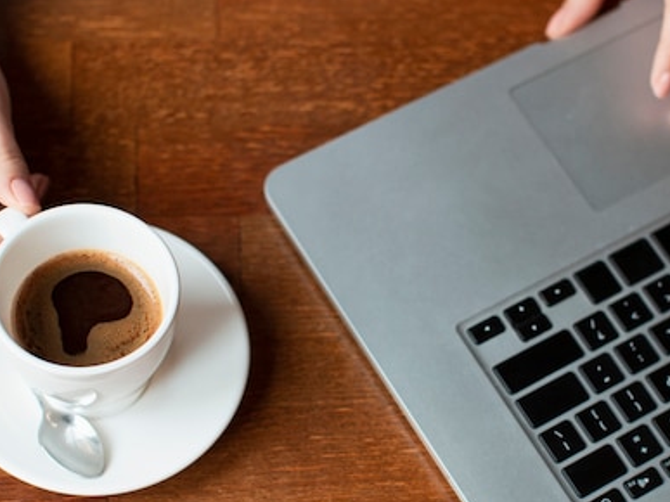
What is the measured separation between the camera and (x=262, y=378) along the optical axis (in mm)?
694

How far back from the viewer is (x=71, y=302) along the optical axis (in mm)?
624

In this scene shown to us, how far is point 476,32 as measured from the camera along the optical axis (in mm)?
813

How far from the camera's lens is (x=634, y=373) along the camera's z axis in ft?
2.23

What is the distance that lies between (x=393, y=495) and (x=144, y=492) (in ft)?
0.50

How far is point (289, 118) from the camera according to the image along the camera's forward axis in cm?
77

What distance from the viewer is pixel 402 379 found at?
673 millimetres

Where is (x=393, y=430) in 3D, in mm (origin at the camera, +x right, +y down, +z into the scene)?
(37, 112, 691)

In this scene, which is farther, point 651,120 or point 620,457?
point 651,120

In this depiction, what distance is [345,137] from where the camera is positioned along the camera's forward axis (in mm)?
738

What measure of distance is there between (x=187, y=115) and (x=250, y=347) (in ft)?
0.57

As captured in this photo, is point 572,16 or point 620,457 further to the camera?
point 572,16

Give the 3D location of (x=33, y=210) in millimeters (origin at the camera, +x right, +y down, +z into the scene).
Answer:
(-180, -24, 655)

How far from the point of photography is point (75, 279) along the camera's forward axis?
626 mm

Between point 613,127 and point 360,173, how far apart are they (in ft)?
0.61

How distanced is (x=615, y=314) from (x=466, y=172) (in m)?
0.13

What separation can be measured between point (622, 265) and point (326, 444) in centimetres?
22

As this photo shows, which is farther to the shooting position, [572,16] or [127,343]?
[572,16]

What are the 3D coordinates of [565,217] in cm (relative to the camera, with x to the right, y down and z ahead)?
(15, -2, 73)

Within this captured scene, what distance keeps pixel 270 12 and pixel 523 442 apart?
1.17ft

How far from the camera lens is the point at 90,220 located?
2.00 feet
